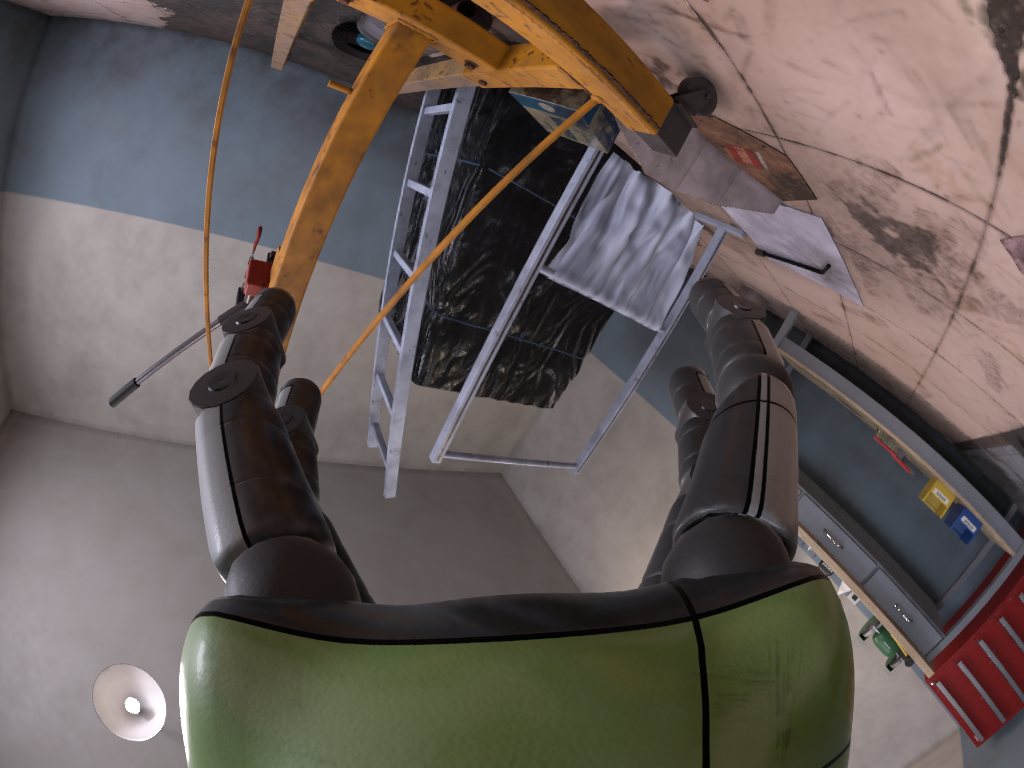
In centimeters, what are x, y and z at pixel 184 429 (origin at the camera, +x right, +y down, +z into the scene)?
(-246.4, 34.2, 235.1)

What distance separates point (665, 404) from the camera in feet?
9.746

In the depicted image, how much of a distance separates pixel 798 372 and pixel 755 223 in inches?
65.36

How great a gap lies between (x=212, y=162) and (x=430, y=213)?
74.5 centimetres

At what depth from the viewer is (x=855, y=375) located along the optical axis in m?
1.874

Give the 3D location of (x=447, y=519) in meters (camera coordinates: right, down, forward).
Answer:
(-0.554, 1.163, 3.329)

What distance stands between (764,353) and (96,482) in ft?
10.806

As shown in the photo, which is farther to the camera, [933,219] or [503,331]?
[503,331]

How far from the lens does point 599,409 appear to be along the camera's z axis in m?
3.471

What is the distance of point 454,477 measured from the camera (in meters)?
3.898

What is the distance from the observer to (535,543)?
3.578 meters

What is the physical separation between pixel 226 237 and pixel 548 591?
3.502 metres

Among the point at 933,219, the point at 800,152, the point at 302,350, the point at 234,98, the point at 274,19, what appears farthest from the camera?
the point at 302,350

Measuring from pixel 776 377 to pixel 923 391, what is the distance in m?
2.024

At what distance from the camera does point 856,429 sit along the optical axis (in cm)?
182.7

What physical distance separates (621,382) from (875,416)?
2.123 metres

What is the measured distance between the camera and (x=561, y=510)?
3.602 meters

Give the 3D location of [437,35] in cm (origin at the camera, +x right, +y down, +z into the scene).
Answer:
(-11.3, -52.8, 44.9)

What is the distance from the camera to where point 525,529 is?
3697mm

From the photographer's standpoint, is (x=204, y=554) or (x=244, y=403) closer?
(x=244, y=403)

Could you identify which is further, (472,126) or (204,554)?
(204,554)

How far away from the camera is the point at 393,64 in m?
0.466

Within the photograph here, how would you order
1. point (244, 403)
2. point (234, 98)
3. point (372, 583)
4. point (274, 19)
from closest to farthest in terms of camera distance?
point (244, 403)
point (274, 19)
point (234, 98)
point (372, 583)
